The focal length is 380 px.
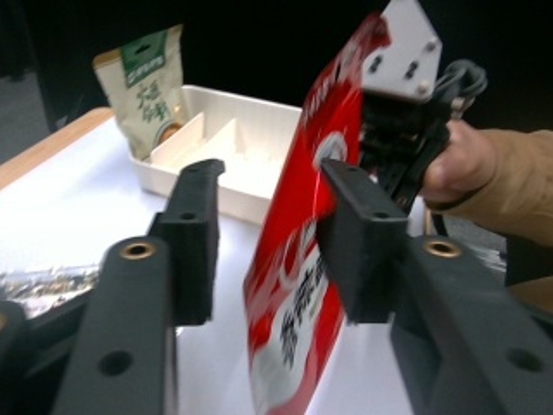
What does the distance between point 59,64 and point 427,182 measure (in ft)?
4.900

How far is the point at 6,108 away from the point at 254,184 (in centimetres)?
218.1

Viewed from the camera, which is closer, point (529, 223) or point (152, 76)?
point (529, 223)

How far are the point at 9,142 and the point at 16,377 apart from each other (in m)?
2.128

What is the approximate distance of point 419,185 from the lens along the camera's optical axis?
259mm

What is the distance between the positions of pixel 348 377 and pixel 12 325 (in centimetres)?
29.9

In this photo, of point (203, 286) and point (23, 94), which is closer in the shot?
point (203, 286)

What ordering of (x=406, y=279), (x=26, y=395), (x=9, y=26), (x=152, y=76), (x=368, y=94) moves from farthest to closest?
(x=9, y=26) > (x=152, y=76) > (x=368, y=94) > (x=406, y=279) > (x=26, y=395)

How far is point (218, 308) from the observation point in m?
0.347

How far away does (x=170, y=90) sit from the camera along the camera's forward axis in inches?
18.81

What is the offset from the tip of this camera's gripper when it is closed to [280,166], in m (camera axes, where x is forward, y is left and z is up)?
(0.420, -0.009, 0.052)

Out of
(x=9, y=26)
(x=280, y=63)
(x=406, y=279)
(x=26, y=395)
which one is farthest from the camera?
(x=9, y=26)

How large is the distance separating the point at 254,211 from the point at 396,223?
13.48 inches

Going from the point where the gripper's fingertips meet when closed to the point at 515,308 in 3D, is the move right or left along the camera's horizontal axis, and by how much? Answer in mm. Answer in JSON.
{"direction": "right", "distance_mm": 43}

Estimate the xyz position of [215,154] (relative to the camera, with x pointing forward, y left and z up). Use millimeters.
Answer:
(498, 83, 71)

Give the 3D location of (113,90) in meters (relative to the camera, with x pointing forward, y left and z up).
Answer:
(0.388, 0.175, 0.125)

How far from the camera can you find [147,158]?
453mm

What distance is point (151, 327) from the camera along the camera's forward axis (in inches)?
2.20

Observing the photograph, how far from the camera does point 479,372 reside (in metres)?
0.053

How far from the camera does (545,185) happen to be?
337 mm

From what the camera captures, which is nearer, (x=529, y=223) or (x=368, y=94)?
(x=368, y=94)

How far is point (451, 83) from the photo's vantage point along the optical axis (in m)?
0.256

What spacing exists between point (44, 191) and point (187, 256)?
1.509 feet

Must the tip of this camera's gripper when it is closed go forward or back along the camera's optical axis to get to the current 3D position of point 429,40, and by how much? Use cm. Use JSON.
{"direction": "forward", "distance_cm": 12.4}

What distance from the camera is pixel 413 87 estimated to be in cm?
23.3

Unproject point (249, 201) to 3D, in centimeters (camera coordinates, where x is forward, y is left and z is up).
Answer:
(41.1, 3.0, 0.7)

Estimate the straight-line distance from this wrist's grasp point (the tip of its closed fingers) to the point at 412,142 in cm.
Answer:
18.6
